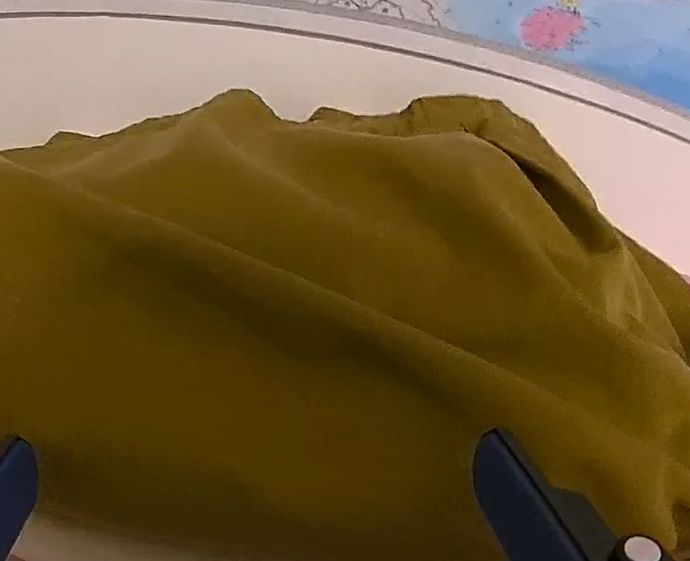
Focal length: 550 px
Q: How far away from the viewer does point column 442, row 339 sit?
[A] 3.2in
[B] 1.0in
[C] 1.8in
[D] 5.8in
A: D
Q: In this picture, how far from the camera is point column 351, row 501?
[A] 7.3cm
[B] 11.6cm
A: B
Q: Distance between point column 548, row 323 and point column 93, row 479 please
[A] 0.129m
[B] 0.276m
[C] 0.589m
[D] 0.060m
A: A
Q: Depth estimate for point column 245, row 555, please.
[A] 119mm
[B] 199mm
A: A
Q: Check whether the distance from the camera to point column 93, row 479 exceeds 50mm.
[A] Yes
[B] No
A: A
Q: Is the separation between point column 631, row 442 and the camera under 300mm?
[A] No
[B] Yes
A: B
